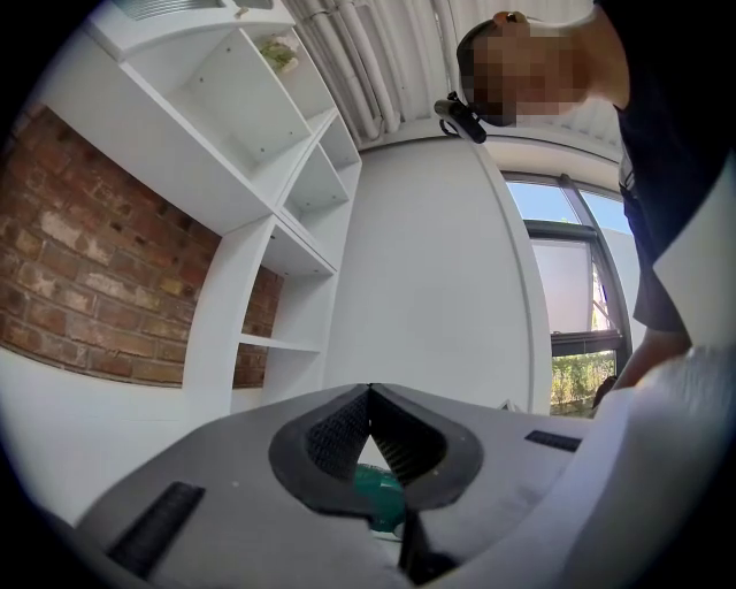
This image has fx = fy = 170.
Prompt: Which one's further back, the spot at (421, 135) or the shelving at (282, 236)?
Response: the spot at (421, 135)

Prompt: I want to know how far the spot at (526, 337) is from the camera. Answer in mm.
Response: around 604 millimeters

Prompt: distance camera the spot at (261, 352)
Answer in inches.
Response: around 24.7 inches

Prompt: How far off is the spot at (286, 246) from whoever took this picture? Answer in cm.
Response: around 42.6 centimeters

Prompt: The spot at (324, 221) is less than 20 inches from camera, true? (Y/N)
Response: N

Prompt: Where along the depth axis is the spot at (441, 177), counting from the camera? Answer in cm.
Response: around 105.9 centimeters

